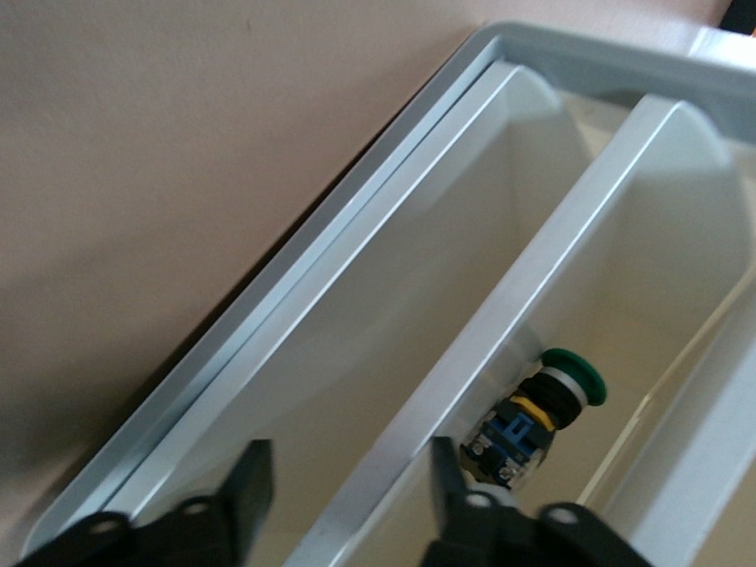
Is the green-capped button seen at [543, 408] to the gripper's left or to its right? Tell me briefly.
The green-capped button seen at [543, 408]? right.
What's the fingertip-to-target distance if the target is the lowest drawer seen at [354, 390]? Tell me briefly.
63 mm from the fingertips.
